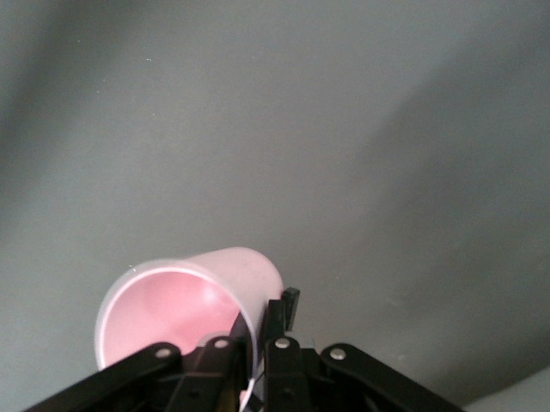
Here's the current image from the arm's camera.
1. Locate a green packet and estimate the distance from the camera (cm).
not in this picture
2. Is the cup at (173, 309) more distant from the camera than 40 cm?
no
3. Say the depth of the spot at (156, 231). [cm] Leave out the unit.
62.5
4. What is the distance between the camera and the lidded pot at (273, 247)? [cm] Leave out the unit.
lidded pot not visible
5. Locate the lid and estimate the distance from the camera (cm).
no lid visible
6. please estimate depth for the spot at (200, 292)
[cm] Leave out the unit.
20.5
